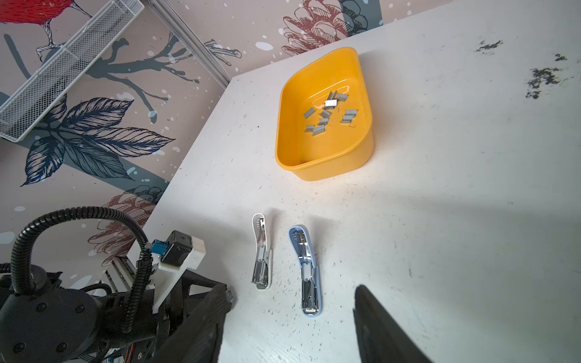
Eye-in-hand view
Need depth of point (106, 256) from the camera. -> 64.3 centimetres from the camera.
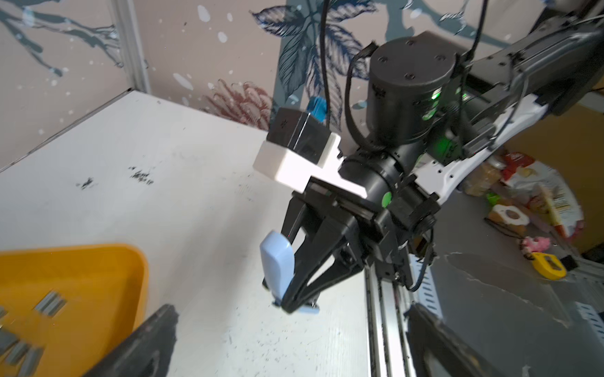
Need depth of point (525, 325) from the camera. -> 47.2 centimetres from the camera.
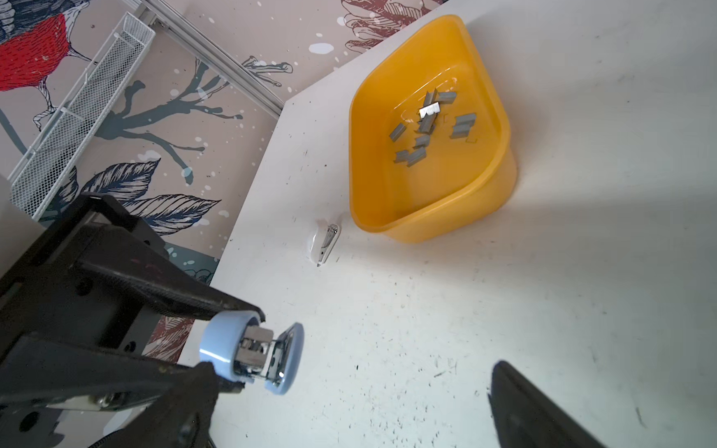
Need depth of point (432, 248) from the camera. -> 29.0 centimetres from the camera.
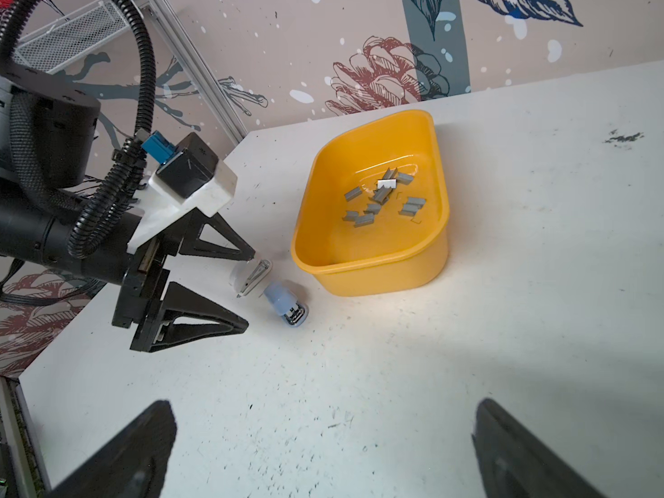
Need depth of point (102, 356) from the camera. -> 46.8 centimetres from the camera.
